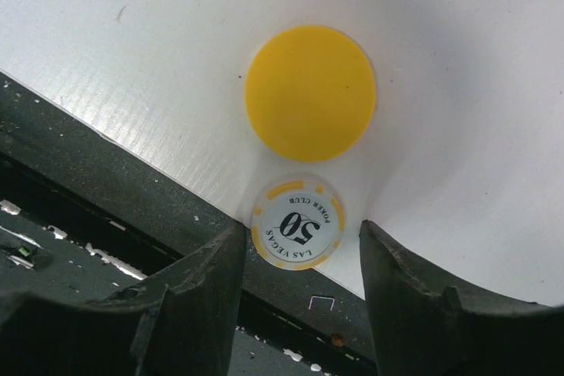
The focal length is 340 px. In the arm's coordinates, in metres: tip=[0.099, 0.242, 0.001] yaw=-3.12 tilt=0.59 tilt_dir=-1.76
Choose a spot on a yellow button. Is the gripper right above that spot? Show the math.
Yellow button: at (309, 92)
Spot straight below the gripper: (303, 226)
Gap right in the picture ≈ 0.001 m
Gap up in the picture ≈ 0.057 m
Picture right, in the arm's axes = (cos(yaw), sin(yaw)) = (cos(-3.12), sin(-3.12)) = (-1.000, -0.022)
Picture up, in the arm's axes = (-sin(yaw), cos(yaw)) = (0.022, -1.000)
Move = gap right · picture right + gap up · picture up = 0.001 · (-1.000, -0.022) + 0.057 · (0.022, -1.000) = (0.000, -0.057) m
Goal = tip + move = (0.099, 0.242) + (0.000, -0.057) = (0.099, 0.185) m
Length of the move = √(0.000² + (-0.057)²) = 0.057 m
Lined up (within 0.02 m)? 0.057 ≥ 0.02, so no
